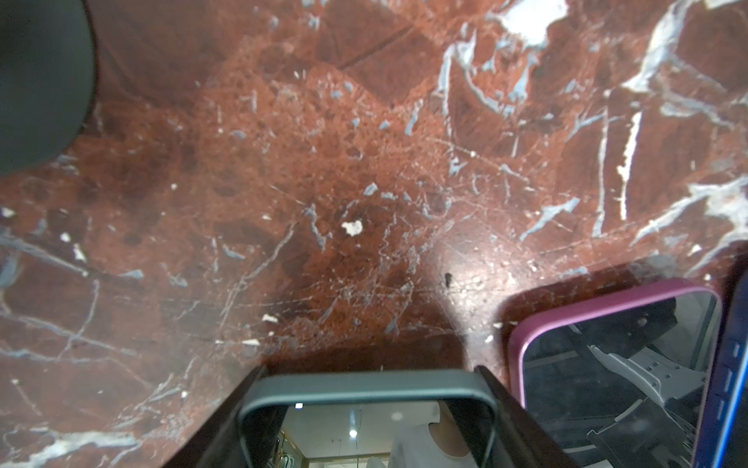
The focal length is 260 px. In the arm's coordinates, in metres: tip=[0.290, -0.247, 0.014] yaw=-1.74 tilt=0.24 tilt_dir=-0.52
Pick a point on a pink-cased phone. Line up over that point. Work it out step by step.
Pink-cased phone: pixel (663, 289)
Going straight down, the gripper lands at: (371, 371)
Gap right in the picture ≈ 0.098 m
Gap up in the picture ≈ 0.033 m
Picture right, in the arm's axes = (cos(yaw), sin(yaw)) = (cos(-1.74), sin(-1.74)) = (-0.168, -0.986)
Picture up, in the arm's axes = (-sin(yaw), cos(yaw)) = (0.986, -0.168)
Move = gap right × picture right + gap up × picture up = 0.098 × (-0.168, -0.986) + 0.033 × (0.986, -0.168) = (0.016, -0.102) m
Target = tip + move = (0.290, -0.247) + (0.016, -0.102) = (0.306, -0.349) m
Length of the move = √(0.016² + (-0.102)²) = 0.103 m
Lined up to begin with (within 0.02 m)? 0.103 ≥ 0.02, so no
